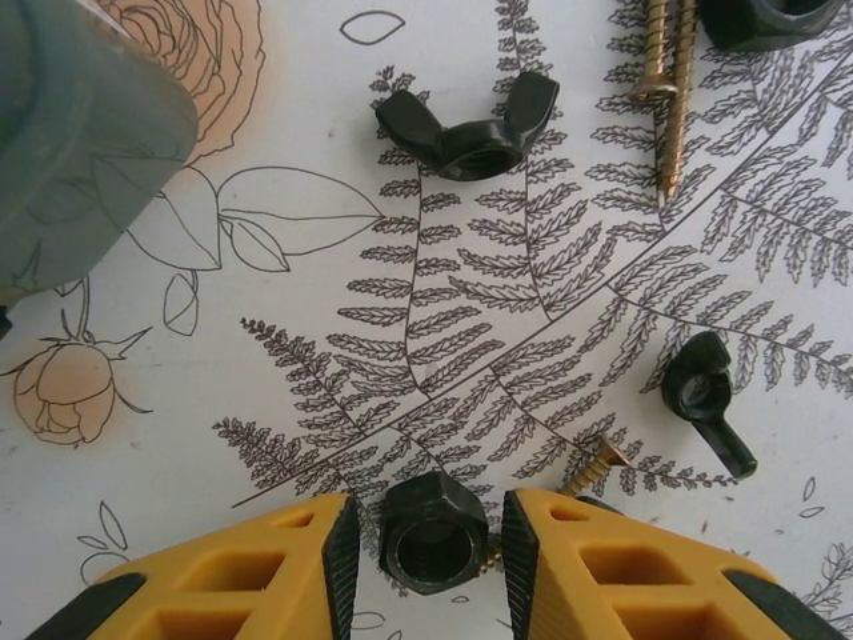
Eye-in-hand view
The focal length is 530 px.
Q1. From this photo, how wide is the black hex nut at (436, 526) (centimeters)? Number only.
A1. 2

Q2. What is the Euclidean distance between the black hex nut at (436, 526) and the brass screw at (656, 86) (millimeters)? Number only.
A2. 82

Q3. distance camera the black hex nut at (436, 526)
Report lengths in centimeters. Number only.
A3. 10

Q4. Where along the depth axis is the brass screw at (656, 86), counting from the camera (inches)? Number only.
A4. 3

